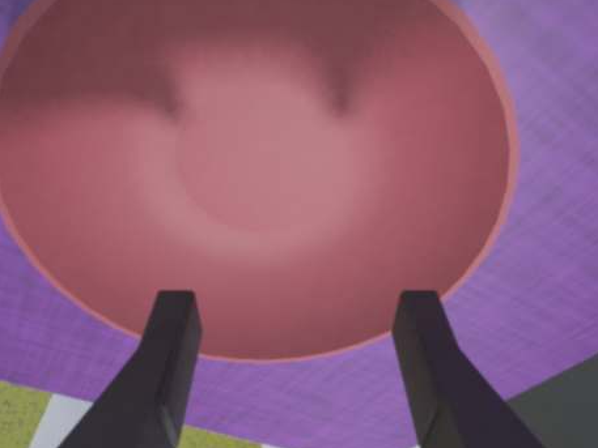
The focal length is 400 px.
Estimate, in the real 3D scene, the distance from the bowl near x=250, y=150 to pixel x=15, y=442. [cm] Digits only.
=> 51.9
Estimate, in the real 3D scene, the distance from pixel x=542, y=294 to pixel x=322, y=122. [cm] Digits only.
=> 18.2
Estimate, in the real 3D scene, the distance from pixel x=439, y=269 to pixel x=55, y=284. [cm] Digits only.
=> 16.1
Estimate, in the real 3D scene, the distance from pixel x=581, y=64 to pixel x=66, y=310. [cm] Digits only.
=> 28.9
